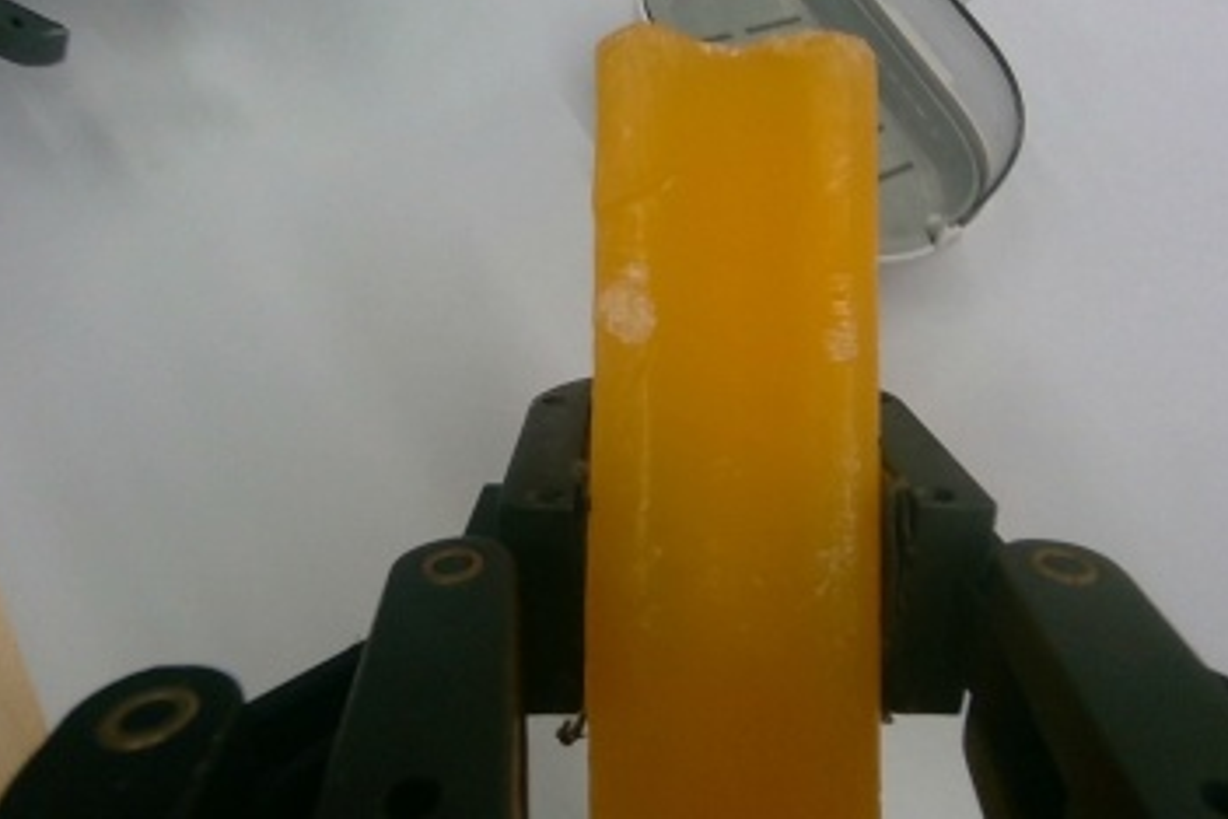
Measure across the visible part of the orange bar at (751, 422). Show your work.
Actual span ≈ 2.9 cm
Edge pixels: (592, 421), (875, 424)
Span in pixels = √((875 − 592)² + (424 − 421)²) = 283 px
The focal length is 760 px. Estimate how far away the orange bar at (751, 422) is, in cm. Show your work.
Depth = focal length × actual span ÷ span in pixels = 760 × 2.9 ÷ 283 = 7.8 cm
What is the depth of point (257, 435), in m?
0.243
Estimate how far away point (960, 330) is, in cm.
26.1
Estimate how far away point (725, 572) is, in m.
0.075
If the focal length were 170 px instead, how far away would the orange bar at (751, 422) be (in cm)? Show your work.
Depth = focal length × actual span ÷ span in pixels = 170 × 2.9 ÷ 283 = 1.7 cm
